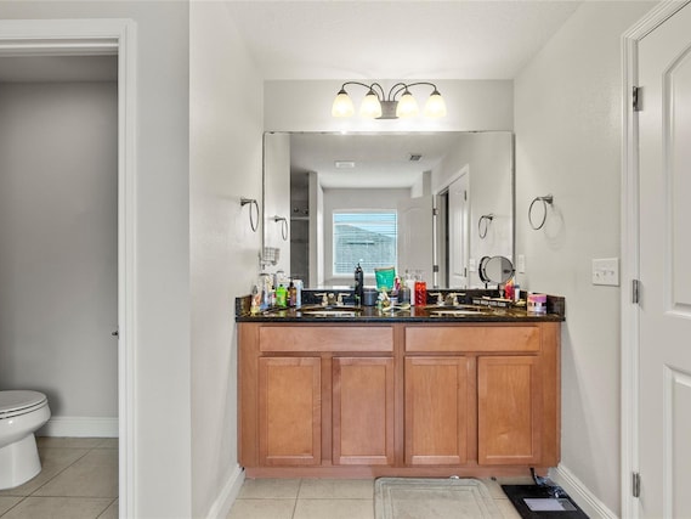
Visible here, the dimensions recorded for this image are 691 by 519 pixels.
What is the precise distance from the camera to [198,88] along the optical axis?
1.68m

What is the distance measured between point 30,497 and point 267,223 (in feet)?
6.11

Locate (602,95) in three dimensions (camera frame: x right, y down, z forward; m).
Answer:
(1.10, -0.70, 1.77)

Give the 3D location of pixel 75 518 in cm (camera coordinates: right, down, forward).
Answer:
(-122, 117, 191)

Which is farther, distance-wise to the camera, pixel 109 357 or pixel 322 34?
pixel 109 357

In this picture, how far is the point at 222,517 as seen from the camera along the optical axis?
6.18ft

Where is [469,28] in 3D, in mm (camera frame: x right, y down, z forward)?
(636, -1185, 2133)

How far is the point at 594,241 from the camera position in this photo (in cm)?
182

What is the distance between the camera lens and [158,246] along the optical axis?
5.24 feet

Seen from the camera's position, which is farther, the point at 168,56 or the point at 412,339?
the point at 412,339

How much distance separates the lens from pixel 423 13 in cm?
200

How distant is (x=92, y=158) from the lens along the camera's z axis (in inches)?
111

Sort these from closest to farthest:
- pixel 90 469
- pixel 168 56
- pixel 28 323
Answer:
pixel 168 56, pixel 90 469, pixel 28 323

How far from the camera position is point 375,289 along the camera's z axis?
2730 millimetres

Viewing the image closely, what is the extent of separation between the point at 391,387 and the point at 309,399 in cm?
43

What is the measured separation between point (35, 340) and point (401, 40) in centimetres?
297

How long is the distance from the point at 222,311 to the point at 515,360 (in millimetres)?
1487

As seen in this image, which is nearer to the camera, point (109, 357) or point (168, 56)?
point (168, 56)

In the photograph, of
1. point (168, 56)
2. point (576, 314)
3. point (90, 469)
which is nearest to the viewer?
point (168, 56)

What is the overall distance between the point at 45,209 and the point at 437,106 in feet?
8.75

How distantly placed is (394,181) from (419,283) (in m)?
0.71

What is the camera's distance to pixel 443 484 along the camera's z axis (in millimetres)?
2142

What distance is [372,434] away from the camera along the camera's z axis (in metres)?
2.15
